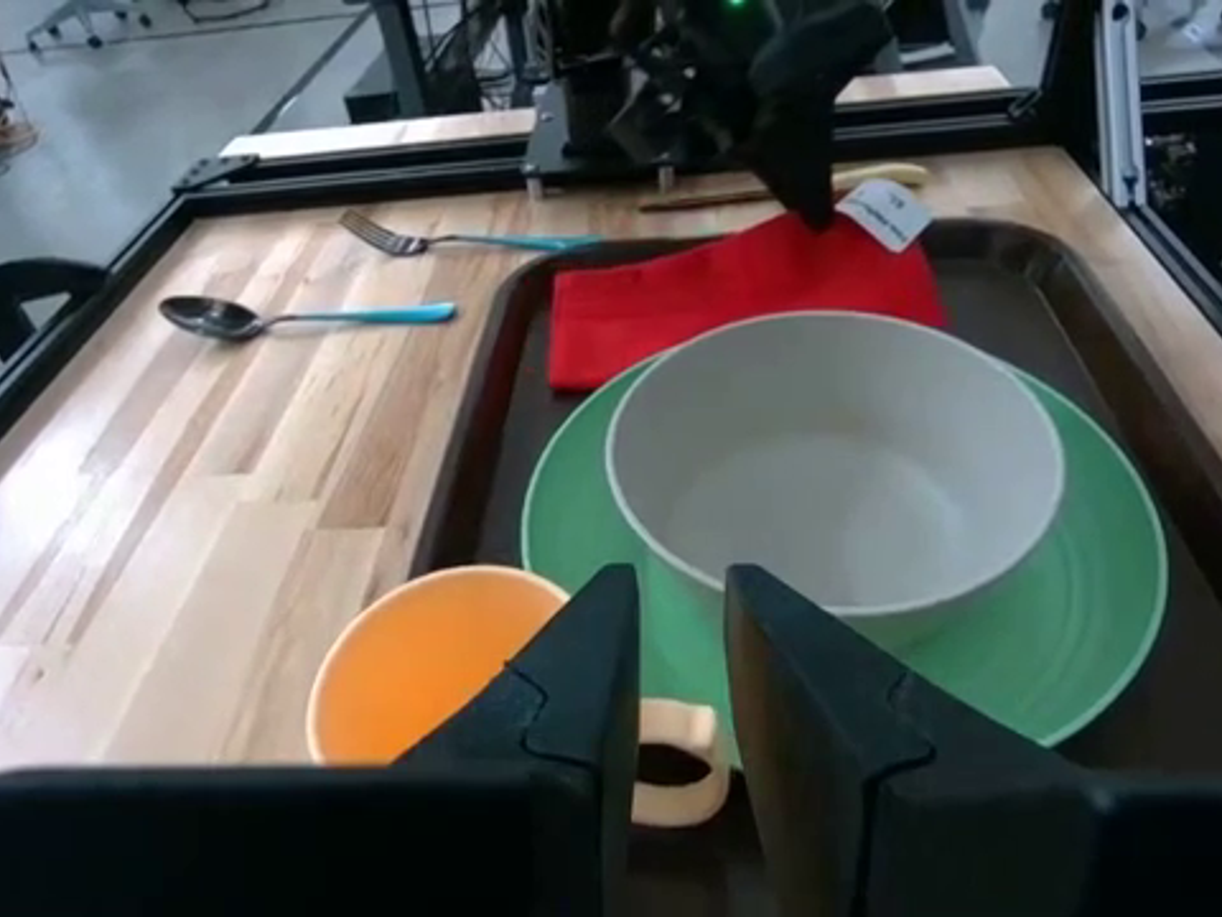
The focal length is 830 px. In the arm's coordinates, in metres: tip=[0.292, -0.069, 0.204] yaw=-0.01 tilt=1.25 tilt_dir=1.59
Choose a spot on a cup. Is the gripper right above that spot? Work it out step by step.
Cup: at (426, 645)
Going straight down, the gripper lands: below the image
Offset right in the image ≈ -0.084 m
Offset up in the image ≈ 0.098 m
Image right, in the arm's axes = (cos(yaw), sin(yaw)) = (cos(-0.01), sin(-0.01)) = (1.000, -0.010)
Image up, in the arm's axes = (-sin(yaw), cos(yaw)) = (0.010, 1.000)
Move = offset right × image right + offset up × image up = -0.084 × (1.000, -0.010) + 0.098 × (0.010, 1.000) = (-0.083, 0.099) m
Target = tip + move = (0.292, -0.069) + (-0.083, 0.099) = (0.209, 0.030) m
Distance to move = √((-0.083)² + 0.099²) = 0.129 m
Lined up (within 0.02 m)? 0.129 ≥ 0.02, so no
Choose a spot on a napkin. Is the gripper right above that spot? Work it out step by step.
Napkin: at (630, 309)
Going straight down, the gripper lands: below the image
Offset right in the image ≈ -0.020 m
Offset up in the image ≈ 0.394 m
Image right, in the arm's axes = (cos(yaw), sin(yaw)) = (cos(-0.01), sin(-0.01)) = (1.000, -0.010)
Image up, in the arm's axes = (-sin(yaw), cos(yaw)) = (0.010, 1.000)
Move = offset right × image right + offset up × image up = -0.020 × (1.000, -0.010) + 0.394 × (0.010, 1.000) = (-0.016, 0.394) m
Target = tip + move = (0.292, -0.069) + (-0.016, 0.394) = (0.276, 0.325) m
Distance to move = √((-0.016)² + 0.394²) = 0.394 m
Lined up (within 0.02 m)? 0.394 ≥ 0.02, so no
